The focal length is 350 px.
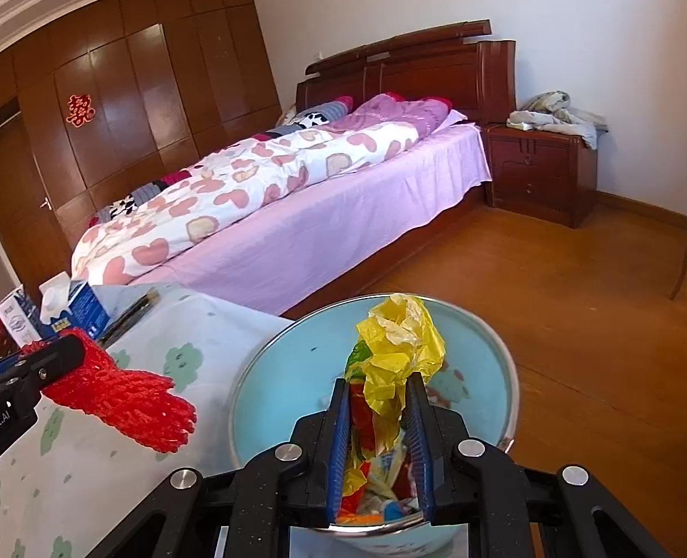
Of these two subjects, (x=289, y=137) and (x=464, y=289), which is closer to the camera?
(x=464, y=289)

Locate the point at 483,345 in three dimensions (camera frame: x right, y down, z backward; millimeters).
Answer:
(111, 52, -255)

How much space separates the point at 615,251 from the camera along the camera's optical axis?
46.67 inches

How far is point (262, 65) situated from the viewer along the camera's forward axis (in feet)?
10.791

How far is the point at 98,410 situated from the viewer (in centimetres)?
14.0

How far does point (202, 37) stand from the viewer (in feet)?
8.987

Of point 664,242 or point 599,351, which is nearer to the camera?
point 599,351

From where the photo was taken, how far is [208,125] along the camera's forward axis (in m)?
3.164

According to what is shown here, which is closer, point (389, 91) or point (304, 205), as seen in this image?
point (304, 205)

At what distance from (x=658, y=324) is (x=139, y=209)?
2.134 meters

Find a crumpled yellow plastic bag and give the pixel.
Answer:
[398,347]

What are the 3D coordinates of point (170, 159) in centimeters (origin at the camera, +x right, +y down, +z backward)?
(-175.7, -121.6, -304.1)

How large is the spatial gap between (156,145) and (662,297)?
392.5 cm

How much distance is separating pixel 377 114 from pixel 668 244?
1658mm

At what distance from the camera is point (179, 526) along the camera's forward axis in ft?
0.164

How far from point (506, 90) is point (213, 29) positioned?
10.102ft

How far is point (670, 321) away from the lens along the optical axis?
0.788m

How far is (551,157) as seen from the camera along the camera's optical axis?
1.344 meters
